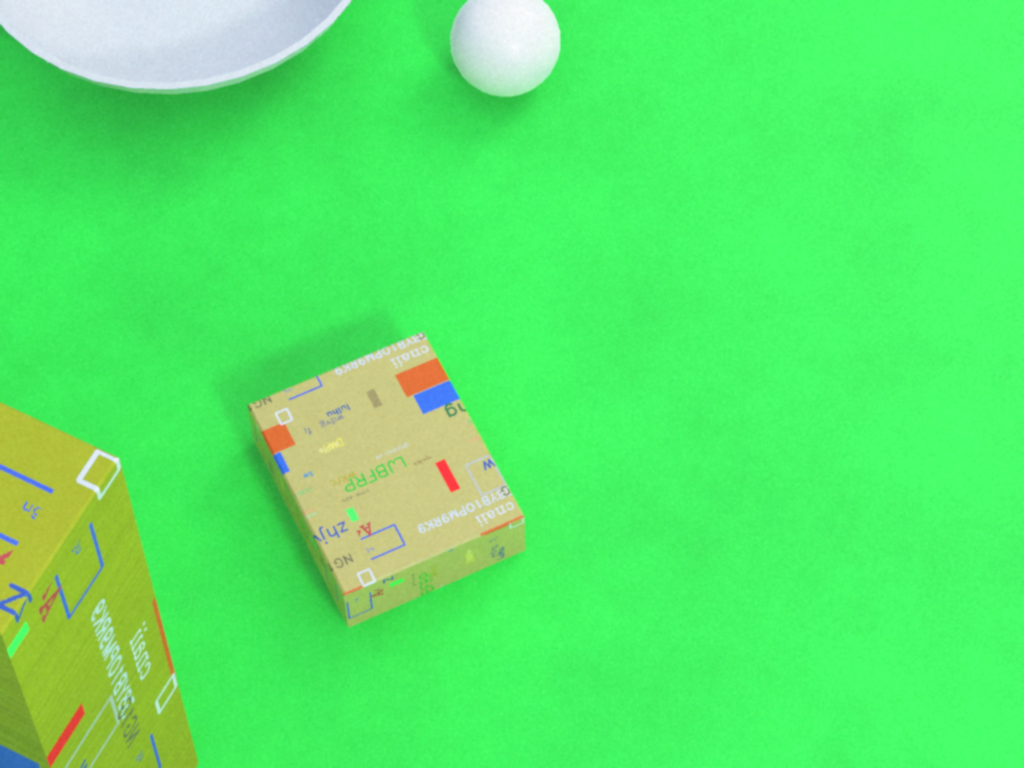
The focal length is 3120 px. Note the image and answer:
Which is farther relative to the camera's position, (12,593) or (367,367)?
(367,367)

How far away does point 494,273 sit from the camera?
1186mm

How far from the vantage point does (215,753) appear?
3.576ft

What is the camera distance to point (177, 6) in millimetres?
1245

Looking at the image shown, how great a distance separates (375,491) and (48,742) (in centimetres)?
20.7

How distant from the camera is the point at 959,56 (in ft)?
4.04

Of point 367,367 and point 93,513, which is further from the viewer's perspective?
point 367,367

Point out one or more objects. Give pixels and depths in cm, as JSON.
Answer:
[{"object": "box", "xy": [387, 478], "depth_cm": 111.2}]

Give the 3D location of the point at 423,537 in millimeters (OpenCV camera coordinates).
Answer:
(-31, 54, 1100)

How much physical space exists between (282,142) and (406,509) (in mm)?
186

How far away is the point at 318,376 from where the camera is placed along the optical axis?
113.3 centimetres

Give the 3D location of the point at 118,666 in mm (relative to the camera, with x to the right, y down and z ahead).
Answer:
(-122, 87, 967)

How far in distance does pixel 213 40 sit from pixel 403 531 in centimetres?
24.5

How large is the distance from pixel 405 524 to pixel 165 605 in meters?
0.09

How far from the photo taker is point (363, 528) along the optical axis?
110.2cm

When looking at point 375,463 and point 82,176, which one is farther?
point 82,176

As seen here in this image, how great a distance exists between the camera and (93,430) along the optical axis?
115.5 centimetres

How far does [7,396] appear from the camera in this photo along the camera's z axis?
1162 millimetres
